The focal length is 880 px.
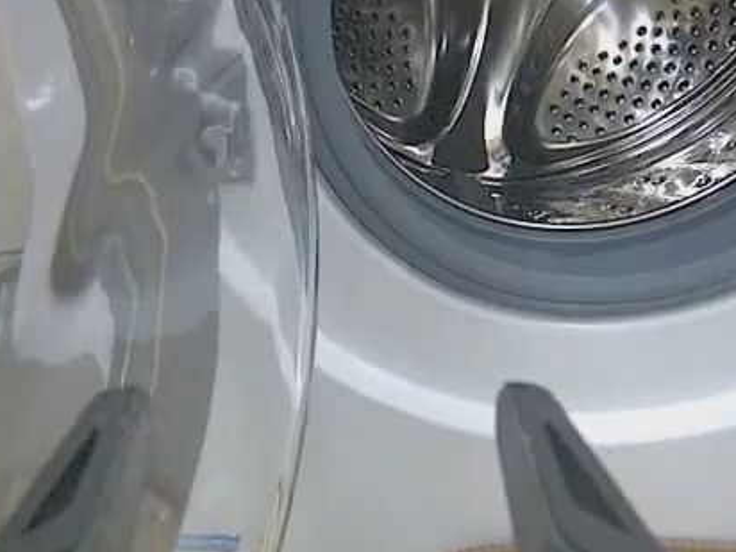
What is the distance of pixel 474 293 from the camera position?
19.83 inches

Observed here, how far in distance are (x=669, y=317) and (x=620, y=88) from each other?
382 millimetres

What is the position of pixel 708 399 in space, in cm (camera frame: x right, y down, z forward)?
(20.3, 7.4, 52.3)

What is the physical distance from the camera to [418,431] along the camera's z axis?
1.746 ft

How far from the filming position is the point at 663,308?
50.1 centimetres

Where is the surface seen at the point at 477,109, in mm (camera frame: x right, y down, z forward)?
(103, -154, 843)

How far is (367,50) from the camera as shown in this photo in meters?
0.810

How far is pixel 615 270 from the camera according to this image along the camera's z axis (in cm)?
50.0

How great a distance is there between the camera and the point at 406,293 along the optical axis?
50.5 centimetres

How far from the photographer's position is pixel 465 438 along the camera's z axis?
533 mm

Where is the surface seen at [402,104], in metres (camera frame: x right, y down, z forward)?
(0.032, -0.158, 0.837)

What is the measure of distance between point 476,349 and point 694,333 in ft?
0.408

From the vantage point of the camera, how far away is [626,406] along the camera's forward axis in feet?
1.737

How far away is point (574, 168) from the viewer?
33.83 inches
